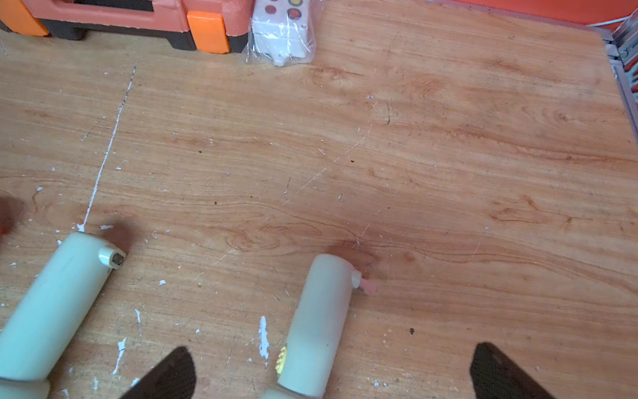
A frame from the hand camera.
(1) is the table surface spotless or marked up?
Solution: it's marked up, with scratches and little white specks on it.
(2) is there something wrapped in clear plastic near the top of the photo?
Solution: yes, there's a small whitish thing in a clear plastic bag up there.
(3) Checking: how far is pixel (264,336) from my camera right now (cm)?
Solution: 23.3 cm, roughly.
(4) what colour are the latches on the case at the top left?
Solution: bright orange
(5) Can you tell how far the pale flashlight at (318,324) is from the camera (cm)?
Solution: It's roughly 20.6 cm from the lens.
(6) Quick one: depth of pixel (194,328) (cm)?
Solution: I'd say 23.4 cm.
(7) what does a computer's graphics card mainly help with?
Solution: drawing images on the screen
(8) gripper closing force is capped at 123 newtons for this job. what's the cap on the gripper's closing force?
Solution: it's capped at 123 newtons.
